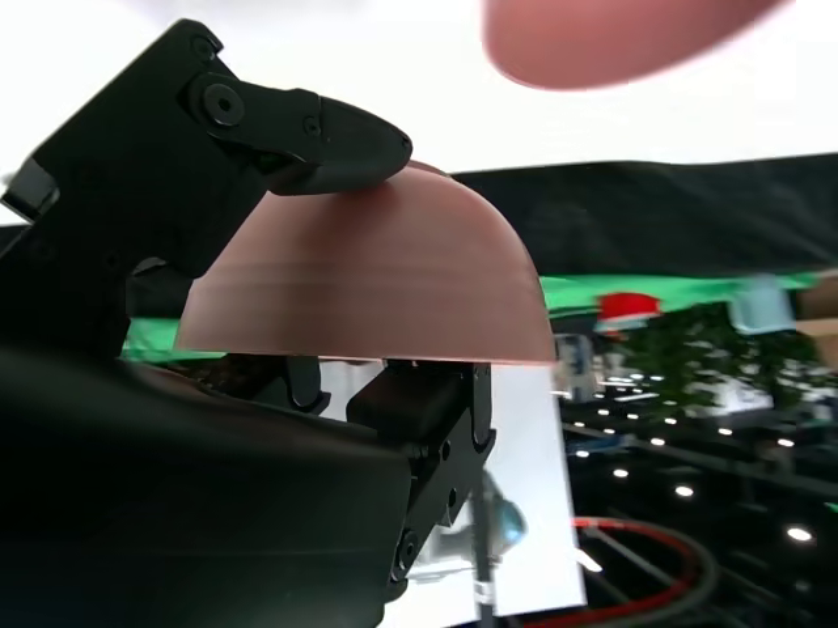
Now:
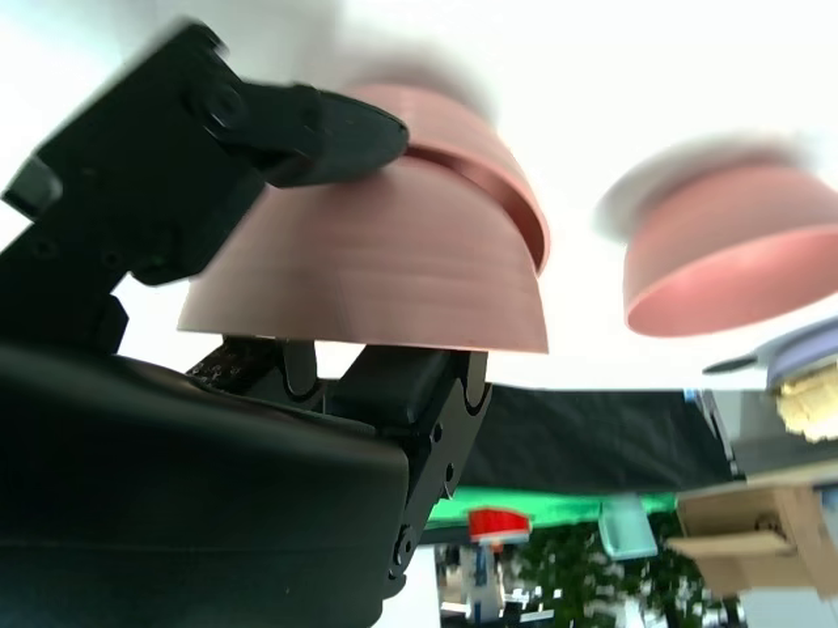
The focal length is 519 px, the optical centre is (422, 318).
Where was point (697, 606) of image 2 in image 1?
[802, 384]
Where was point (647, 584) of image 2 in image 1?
[752, 365]
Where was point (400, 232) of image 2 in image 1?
moved
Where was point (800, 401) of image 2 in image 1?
out of view
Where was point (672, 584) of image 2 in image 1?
[775, 365]
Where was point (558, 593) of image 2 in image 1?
[659, 376]
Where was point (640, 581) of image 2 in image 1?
[744, 363]
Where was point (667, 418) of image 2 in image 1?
[818, 190]
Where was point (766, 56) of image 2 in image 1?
out of view
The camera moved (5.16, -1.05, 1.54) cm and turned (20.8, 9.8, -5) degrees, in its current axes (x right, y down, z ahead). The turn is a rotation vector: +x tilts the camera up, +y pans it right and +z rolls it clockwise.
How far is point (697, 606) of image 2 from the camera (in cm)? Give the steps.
Match in image 1: (802, 384)
Lens distortion: small
Corrected for the turn = (802, 384) rotated by (-20.8, -9.8, 5) degrees = (701, 607)
Parallax in x = 701 - 697 = 4 px, too small to triangulate
Depth ≈ 333.0 cm
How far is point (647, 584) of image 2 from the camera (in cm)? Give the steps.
Match in image 1: (752, 365)
Lens distortion: small
Corrected for the turn = (752, 365) rotated by (-20.8, -9.8, 5) degrees = (653, 584)
Parallax in x = 653 - 647 = 6 px, too small to triangulate
Depth ≈ 350.2 cm
